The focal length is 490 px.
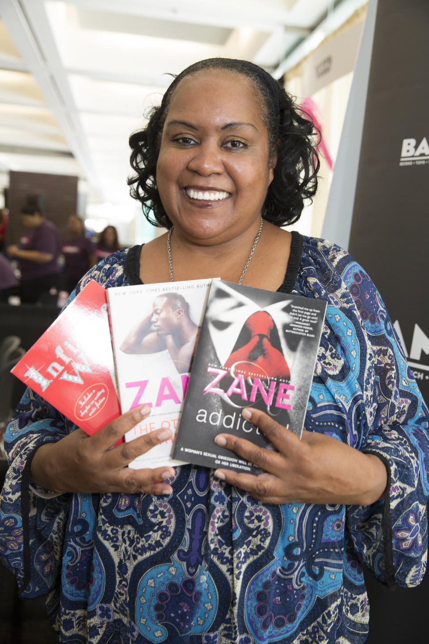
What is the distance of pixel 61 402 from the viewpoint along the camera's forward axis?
88 cm

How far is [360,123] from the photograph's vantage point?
7.64 feet

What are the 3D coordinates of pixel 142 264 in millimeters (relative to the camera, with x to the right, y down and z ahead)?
(-164, -130, 1117)

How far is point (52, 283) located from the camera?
6.63m

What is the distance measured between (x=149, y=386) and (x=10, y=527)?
1.45 ft

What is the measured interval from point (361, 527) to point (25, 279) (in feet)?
20.5

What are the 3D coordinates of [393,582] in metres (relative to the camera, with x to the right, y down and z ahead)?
(0.35, 0.51, 0.96)

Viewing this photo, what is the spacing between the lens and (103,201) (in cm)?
2172

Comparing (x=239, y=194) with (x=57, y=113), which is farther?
(x=57, y=113)

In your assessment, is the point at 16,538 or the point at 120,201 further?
the point at 120,201

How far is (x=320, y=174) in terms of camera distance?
3.04 metres

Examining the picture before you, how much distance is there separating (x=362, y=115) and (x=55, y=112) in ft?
19.4

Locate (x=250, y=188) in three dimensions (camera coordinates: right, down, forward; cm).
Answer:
(7, -27, 101)

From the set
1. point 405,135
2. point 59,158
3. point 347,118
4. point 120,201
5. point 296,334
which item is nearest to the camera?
point 296,334

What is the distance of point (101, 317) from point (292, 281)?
399 mm

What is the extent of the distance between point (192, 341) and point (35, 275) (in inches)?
238

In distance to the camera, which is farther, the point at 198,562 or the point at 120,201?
the point at 120,201

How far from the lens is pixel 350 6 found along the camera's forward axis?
3277 millimetres

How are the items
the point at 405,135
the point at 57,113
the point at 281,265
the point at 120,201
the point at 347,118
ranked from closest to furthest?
the point at 281,265, the point at 405,135, the point at 347,118, the point at 57,113, the point at 120,201

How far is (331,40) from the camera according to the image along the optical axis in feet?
8.58

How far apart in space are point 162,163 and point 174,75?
0.44m

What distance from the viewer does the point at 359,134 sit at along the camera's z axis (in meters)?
2.34

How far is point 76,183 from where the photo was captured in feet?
40.9
